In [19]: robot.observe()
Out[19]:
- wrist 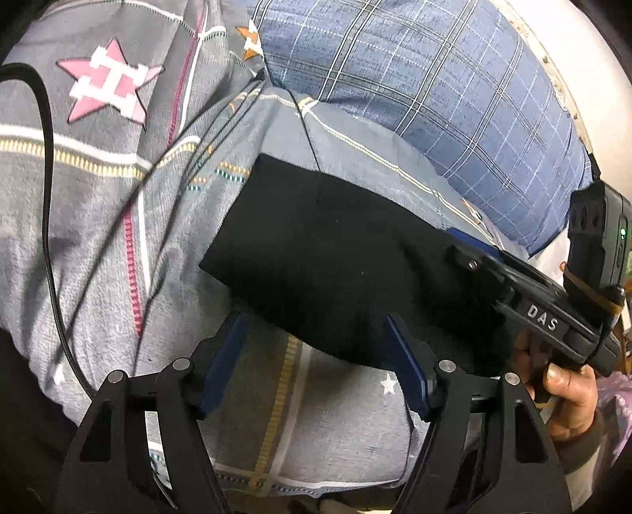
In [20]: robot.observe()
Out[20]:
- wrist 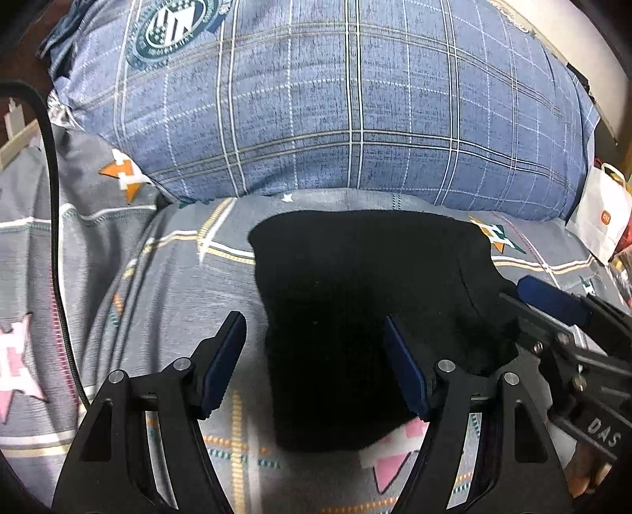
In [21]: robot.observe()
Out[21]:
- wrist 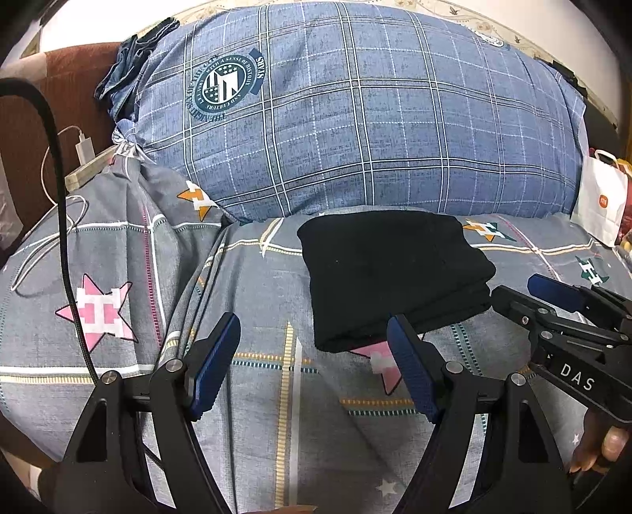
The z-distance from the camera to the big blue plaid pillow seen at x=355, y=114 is 14 inches.
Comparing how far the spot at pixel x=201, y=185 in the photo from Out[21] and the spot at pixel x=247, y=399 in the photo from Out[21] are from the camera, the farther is the spot at pixel x=201, y=185 in the photo from Out[21].
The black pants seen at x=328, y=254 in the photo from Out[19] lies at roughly 7 inches from the camera.
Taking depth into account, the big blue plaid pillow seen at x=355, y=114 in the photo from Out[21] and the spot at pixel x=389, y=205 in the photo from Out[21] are 7 inches apart.
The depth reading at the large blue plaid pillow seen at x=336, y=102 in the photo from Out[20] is 10 inches.
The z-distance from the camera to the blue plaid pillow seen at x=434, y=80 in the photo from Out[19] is 12 inches.
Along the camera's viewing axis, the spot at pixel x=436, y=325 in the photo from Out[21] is 9 inches out.
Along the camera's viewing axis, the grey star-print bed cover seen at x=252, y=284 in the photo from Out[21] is 12 inches out.
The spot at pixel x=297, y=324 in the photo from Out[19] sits 6 inches from the camera.
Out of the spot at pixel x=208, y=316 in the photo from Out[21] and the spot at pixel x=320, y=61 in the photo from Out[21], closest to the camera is the spot at pixel x=208, y=316 in the photo from Out[21].
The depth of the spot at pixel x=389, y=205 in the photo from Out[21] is 17 inches.
